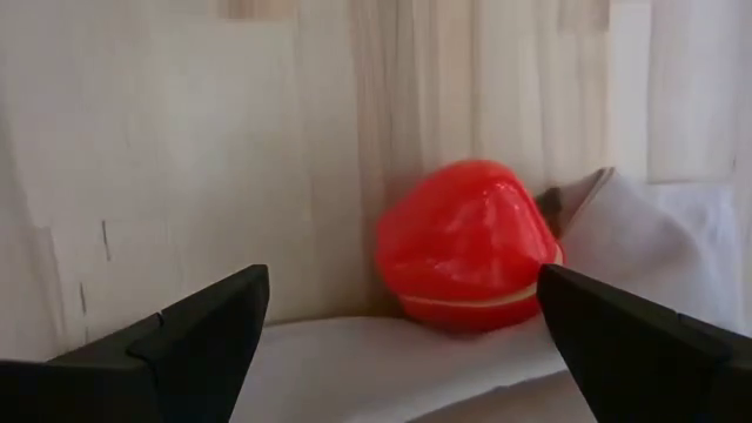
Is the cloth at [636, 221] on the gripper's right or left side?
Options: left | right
right
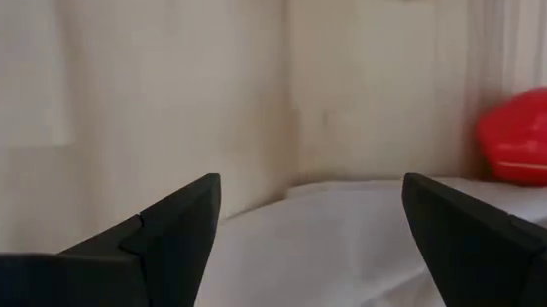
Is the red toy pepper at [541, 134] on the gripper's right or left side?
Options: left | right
right
